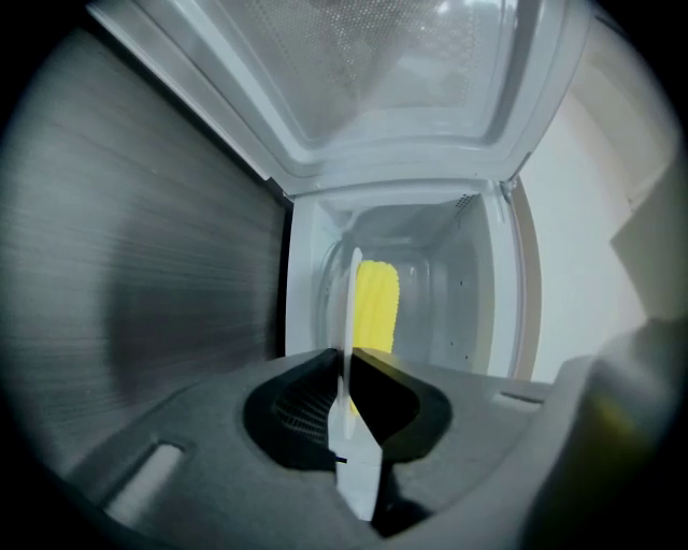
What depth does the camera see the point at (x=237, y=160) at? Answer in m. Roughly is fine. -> 0.11 m
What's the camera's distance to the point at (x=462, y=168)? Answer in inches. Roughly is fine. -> 4 in
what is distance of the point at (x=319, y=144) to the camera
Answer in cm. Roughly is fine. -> 11 cm
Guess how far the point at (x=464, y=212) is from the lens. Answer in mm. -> 155 mm
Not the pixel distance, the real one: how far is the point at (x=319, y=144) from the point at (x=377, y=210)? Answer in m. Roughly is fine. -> 0.13 m
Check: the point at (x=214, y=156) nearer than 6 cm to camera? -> no
